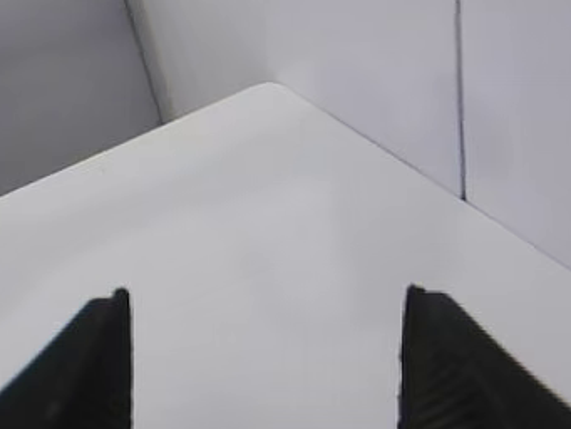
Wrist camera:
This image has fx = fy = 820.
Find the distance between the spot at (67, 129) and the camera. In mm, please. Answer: 1245 mm or so.
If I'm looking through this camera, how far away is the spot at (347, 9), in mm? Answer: Depth: 707 mm.
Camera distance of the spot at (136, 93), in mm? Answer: About 1287 mm.
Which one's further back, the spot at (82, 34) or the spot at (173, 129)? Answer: the spot at (82, 34)
